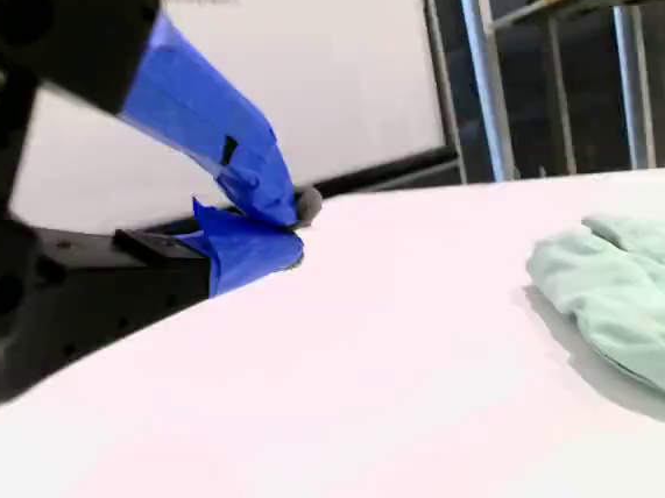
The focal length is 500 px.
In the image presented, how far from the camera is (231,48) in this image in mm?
702

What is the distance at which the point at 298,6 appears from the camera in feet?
2.44

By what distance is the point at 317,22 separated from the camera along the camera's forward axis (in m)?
0.76

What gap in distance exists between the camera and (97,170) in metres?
0.64

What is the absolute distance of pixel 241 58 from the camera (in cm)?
71.1
